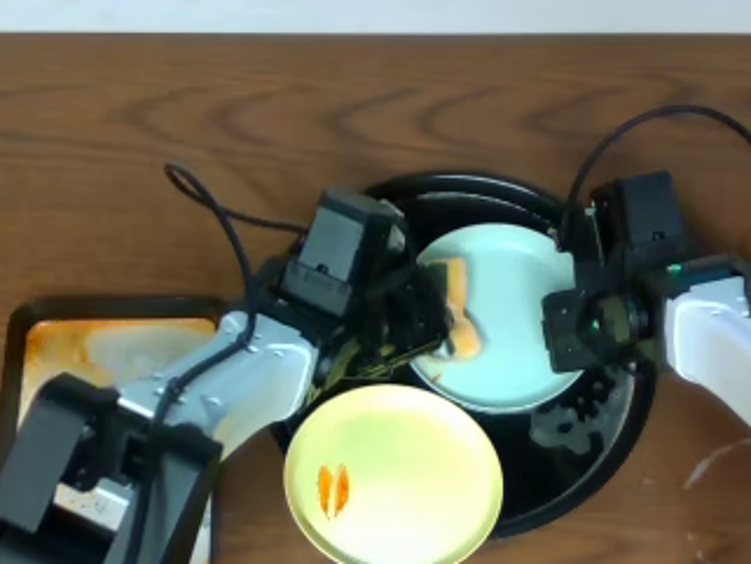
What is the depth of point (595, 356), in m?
0.871
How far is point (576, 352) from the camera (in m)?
0.868
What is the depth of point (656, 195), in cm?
74.9
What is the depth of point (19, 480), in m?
0.508
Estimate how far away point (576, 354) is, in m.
0.868
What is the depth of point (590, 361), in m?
0.870
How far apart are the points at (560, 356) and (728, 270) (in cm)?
19.9
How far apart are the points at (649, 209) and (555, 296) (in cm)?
13.4
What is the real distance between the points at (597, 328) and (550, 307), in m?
0.051
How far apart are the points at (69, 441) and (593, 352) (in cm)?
49.4
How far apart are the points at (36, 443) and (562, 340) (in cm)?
48.6
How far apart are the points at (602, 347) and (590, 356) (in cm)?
2.9
